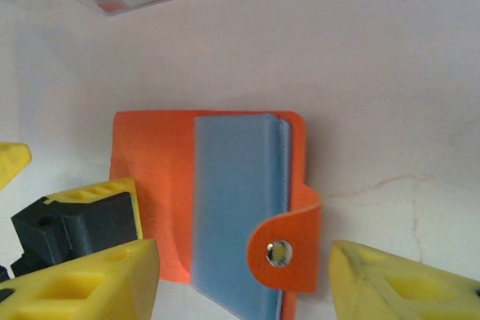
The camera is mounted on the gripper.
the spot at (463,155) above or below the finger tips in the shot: above
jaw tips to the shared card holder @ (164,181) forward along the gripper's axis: 8.9 centimetres
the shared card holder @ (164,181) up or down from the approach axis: down
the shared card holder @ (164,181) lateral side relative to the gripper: left
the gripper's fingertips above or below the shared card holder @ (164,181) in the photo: below
